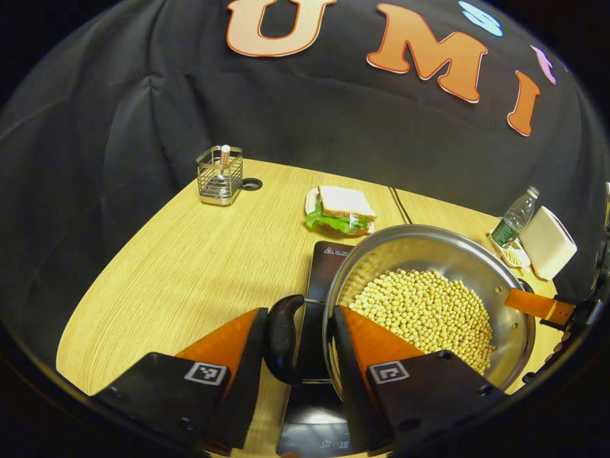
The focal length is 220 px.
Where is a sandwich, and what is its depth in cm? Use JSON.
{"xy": [338, 208], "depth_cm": 37.8}
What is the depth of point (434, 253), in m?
0.237
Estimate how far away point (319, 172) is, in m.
0.607
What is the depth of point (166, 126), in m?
0.544
